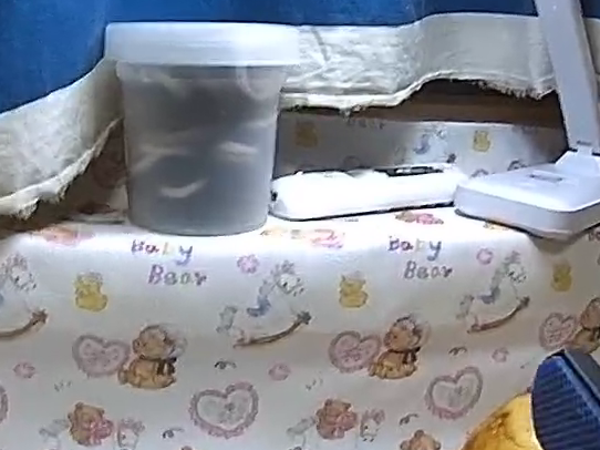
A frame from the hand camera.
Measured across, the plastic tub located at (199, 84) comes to 0.079 m.
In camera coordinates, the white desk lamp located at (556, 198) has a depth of 0.360 m.
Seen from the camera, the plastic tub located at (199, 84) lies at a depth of 0.330 m.
